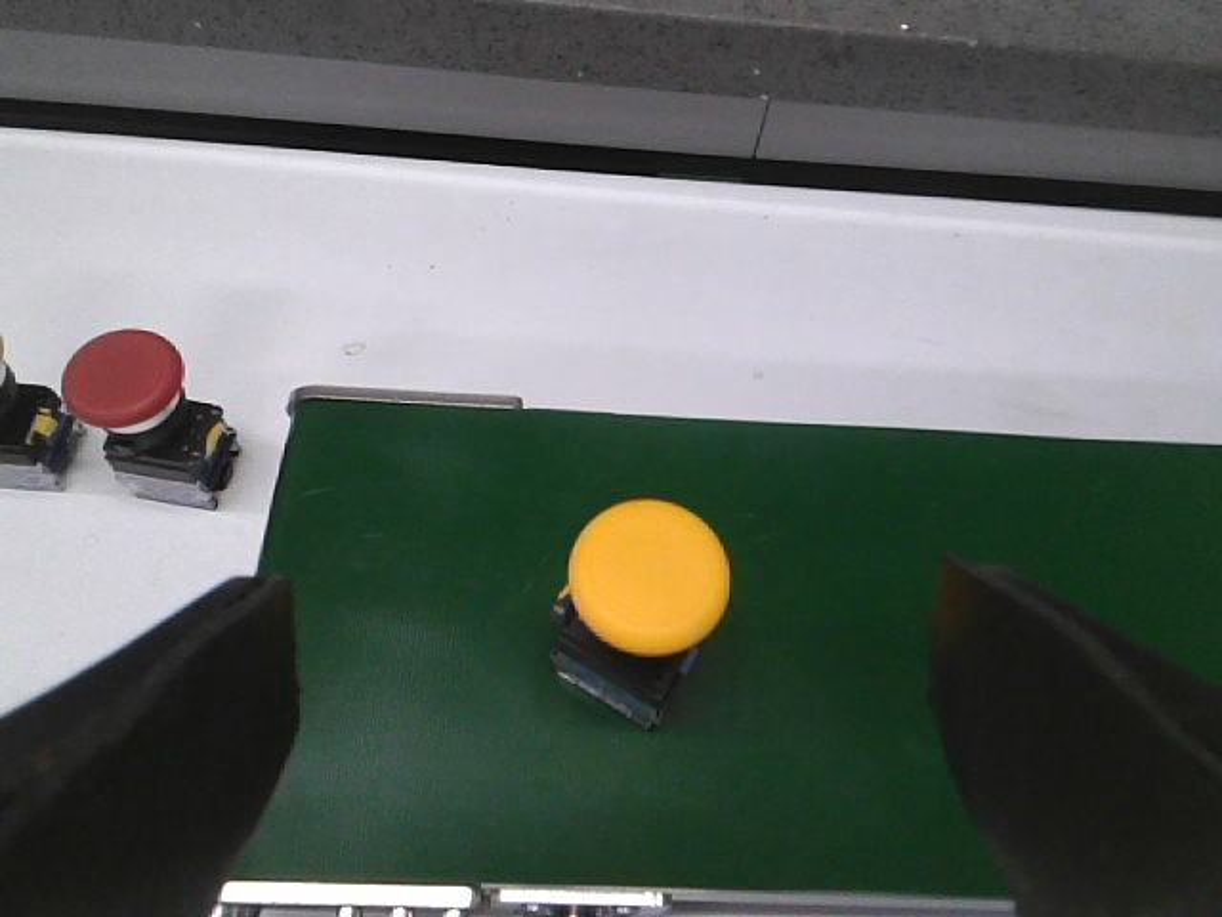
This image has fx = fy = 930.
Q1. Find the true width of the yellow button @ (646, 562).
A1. 0.038 m

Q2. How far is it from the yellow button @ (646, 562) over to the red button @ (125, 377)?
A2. 0.193 m

